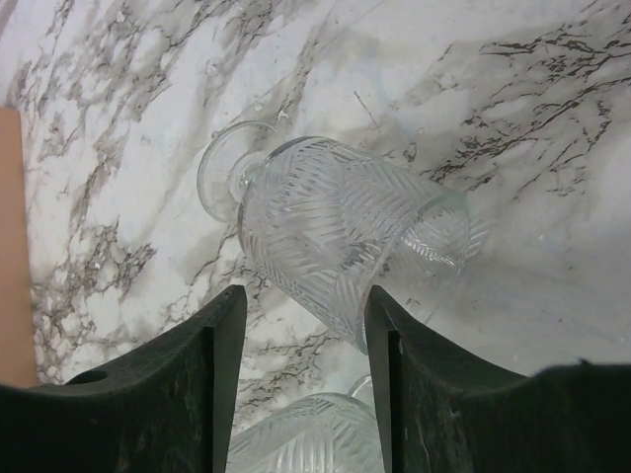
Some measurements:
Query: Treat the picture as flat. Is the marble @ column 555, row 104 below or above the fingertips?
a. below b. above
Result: b.
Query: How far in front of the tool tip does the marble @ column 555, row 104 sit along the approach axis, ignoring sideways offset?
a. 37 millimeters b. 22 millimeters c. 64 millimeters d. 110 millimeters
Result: c.
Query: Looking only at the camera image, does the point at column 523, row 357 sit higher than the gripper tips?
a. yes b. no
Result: b.
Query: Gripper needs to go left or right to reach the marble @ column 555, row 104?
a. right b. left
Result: a.
